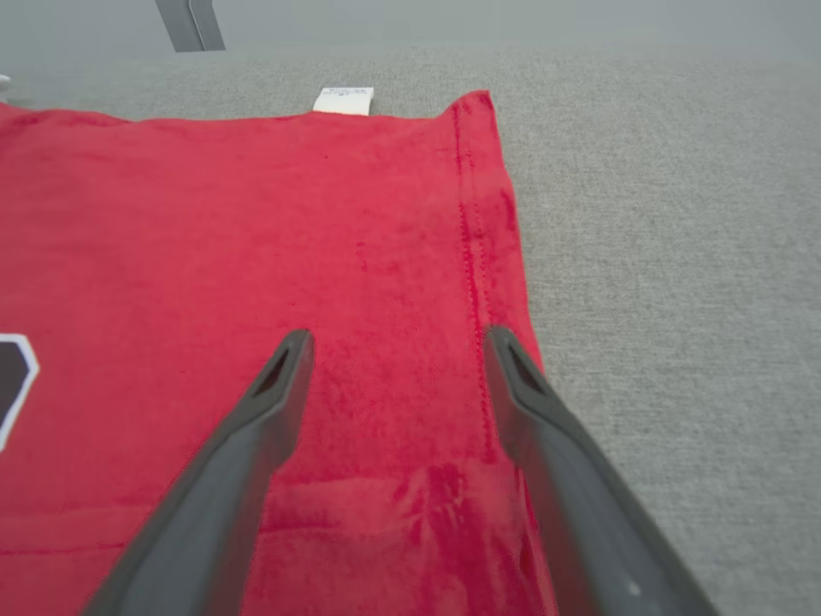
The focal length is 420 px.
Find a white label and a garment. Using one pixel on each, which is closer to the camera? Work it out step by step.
White label: at (343, 99), depth ≈ 20.5 cm
Garment: at (176, 213), depth ≈ 15.9 cm
Comparison: 15.9 < 20.5
Answer: garment
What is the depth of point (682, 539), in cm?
9.6
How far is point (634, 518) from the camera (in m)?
0.060
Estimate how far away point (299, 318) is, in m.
0.131
